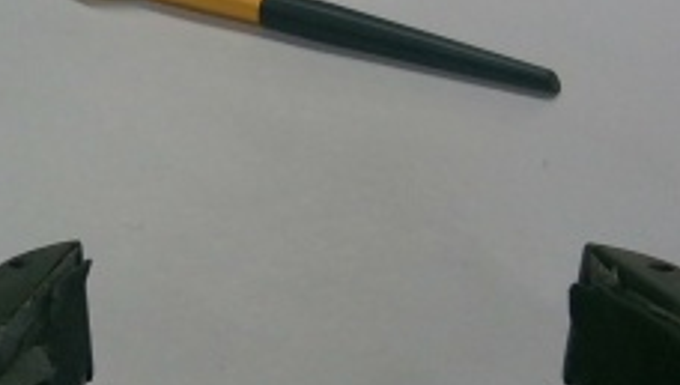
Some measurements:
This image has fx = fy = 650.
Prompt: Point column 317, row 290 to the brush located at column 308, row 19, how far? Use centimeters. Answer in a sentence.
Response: The segment joining point column 317, row 290 and the brush located at column 308, row 19 has a length of 10.1 cm.

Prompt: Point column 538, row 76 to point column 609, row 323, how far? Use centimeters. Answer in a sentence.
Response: The segment joining point column 538, row 76 and point column 609, row 323 has a length of 15.0 cm.

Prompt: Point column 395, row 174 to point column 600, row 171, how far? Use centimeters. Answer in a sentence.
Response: The segment joining point column 395, row 174 and point column 600, row 171 has a length of 6.3 cm.

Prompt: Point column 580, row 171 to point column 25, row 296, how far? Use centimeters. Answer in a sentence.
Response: The segment joining point column 580, row 171 and point column 25, row 296 has a length of 17.5 cm.

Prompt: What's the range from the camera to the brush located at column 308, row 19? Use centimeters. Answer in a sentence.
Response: Looking through the camera, the brush located at column 308, row 19 is about 23.0 cm away.

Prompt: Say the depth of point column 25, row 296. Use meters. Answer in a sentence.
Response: Measured from the camera, point column 25, row 296 is 0.075 m away.

